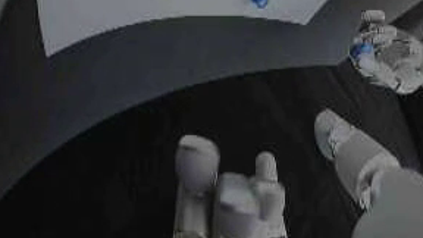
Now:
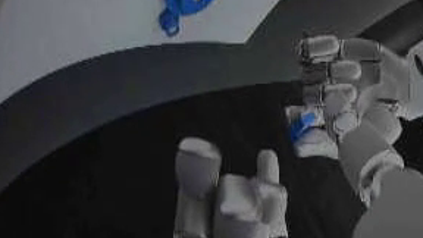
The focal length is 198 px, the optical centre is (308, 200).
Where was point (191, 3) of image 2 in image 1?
out of view
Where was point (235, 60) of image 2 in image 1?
[294, 41]
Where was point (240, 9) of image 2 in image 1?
out of view
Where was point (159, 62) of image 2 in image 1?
[237, 34]
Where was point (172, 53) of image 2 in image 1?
[249, 27]
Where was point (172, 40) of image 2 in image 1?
[254, 13]
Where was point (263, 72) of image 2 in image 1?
[312, 54]
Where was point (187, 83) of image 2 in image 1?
[252, 58]
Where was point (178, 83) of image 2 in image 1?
[246, 57]
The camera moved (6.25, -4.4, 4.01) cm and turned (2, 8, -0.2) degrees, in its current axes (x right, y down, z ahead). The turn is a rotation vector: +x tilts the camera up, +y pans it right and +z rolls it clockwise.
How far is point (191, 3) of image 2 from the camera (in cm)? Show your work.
In image 1: out of view, so can't triangulate
Estimated depth ~ 13.5 cm
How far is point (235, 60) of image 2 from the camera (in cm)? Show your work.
In image 1: (294, 41)
Lens distortion: too large to triangulate
Estimated depth ~ 34.7 cm
